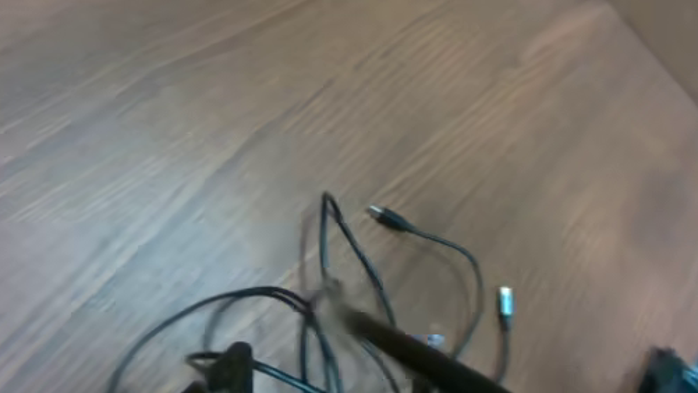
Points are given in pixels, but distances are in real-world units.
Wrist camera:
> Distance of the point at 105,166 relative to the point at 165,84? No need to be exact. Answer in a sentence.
Taking depth into account, the point at 165,84 and the point at 105,166 are 10 cm apart.
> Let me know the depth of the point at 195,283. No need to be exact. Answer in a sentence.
The camera sees the point at 195,283 at a depth of 37 cm.
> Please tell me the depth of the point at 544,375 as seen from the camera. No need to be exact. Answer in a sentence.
The range from the camera to the point at 544,375 is 47 cm.
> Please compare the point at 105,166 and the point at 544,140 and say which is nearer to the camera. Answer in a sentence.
Between the point at 105,166 and the point at 544,140, the one that comes first in depth is the point at 105,166.
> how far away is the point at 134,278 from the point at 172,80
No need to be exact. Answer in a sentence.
The actual distance between the point at 172,80 and the point at 134,278 is close to 19 cm.
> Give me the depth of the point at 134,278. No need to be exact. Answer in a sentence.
The point at 134,278 appears at a camera distance of 36 cm.
